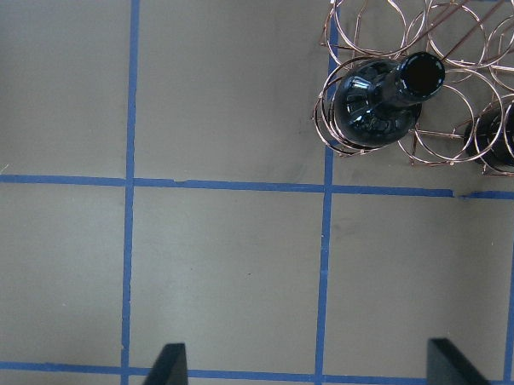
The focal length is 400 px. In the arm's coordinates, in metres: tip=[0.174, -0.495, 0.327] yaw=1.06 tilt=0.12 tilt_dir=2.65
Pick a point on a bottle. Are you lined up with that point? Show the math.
Bottle: pixel (379, 95)
Going straight down, the gripper lands at: (286, 254)
Offset right in the image ≈ 0.067 m
Offset up in the image ≈ 0.136 m
Image right, in the arm's axes = (cos(yaw), sin(yaw)) = (cos(1.06), sin(1.06)) = (0.489, 0.872)
Image up, in the arm's axes = (-sin(yaw), cos(yaw)) = (-0.872, 0.489)
Move = offset right × image right + offset up × image up = 0.067 × (0.489, 0.872) + 0.136 × (-0.872, 0.489) = (-0.086, 0.125) m
Target = tip + move = (0.174, -0.495) + (-0.086, 0.125) = (0.088, -0.370) m
Length of the move = √((-0.086)² + 0.125²) = 0.152 m
Lined up (within 0.02 m)? 0.152 ≥ 0.02, so no
